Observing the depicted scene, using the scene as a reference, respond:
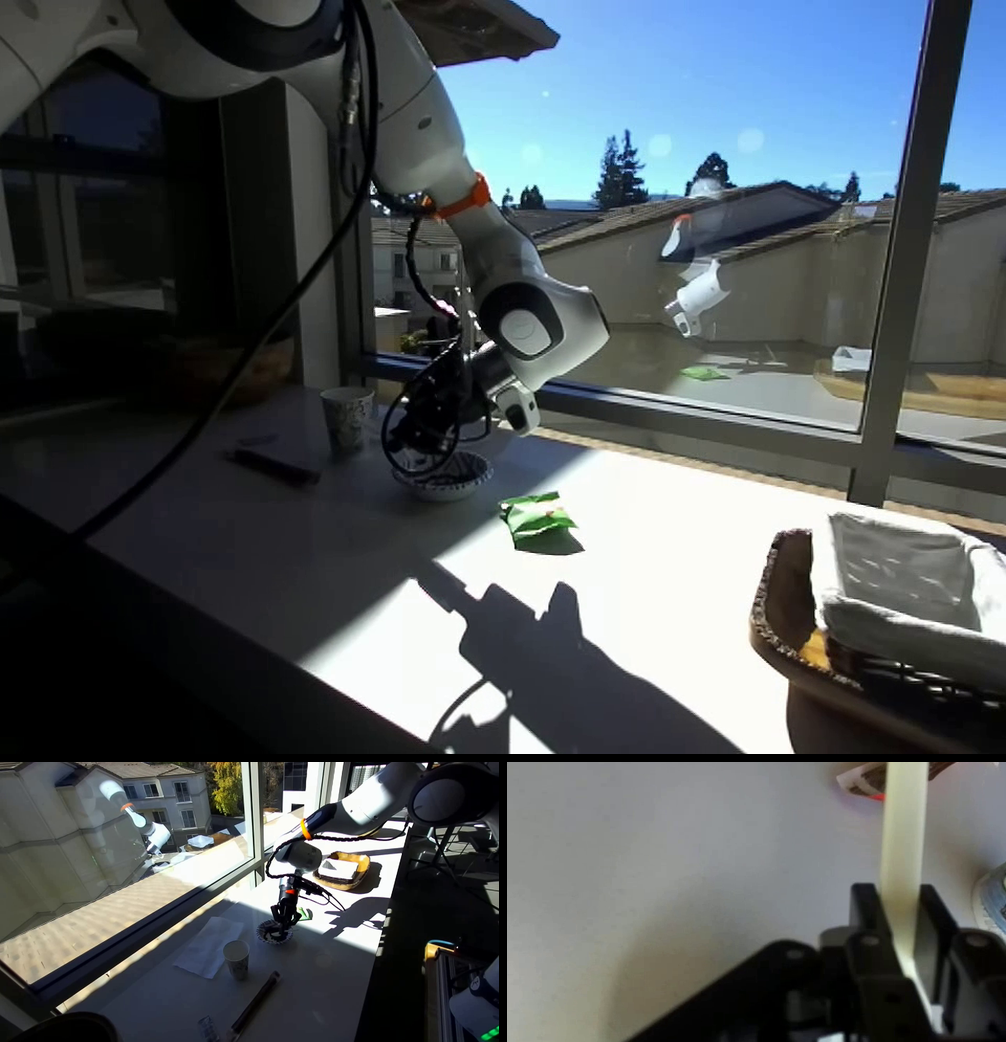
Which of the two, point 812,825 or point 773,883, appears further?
point 812,825

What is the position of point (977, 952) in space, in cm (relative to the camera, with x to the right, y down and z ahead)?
(5.3, 1.2, 12.2)

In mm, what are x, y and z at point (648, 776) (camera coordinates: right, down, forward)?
(-49, -58, 240)

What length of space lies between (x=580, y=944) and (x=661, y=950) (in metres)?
0.031

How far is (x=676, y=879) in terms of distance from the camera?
229mm

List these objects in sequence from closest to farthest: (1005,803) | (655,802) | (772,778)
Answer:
(655,802), (772,778), (1005,803)

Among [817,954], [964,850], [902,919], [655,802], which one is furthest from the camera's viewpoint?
[964,850]

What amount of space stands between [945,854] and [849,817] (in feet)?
0.249

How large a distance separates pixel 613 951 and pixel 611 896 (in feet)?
0.072

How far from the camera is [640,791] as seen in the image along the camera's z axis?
0.235 meters

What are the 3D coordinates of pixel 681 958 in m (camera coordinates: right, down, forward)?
(-0.030, 0.023, 0.219)

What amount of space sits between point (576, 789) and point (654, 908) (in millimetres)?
59

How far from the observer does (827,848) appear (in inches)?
10.92

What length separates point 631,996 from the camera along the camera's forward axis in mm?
204

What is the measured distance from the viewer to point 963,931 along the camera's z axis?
13.3 centimetres

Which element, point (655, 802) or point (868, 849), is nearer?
point (655, 802)

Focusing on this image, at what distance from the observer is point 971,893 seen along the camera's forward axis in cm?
32.3

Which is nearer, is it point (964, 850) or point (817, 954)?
point (817, 954)

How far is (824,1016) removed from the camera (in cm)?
12.3

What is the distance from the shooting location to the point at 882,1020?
0.091 metres

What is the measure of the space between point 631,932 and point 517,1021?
50mm

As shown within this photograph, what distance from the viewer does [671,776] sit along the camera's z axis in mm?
246
